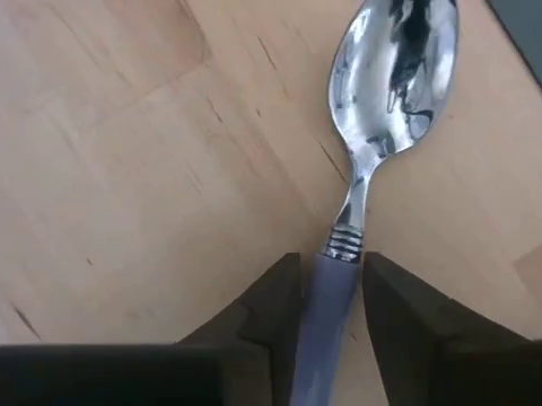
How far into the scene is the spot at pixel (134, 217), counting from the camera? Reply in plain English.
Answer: Depth: 10.4 cm.
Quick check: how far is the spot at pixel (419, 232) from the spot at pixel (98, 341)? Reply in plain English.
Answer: Best guess: 9.5 cm.
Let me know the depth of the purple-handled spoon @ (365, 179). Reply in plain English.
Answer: Roughly 9.7 cm.
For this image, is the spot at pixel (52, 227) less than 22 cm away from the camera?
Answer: yes
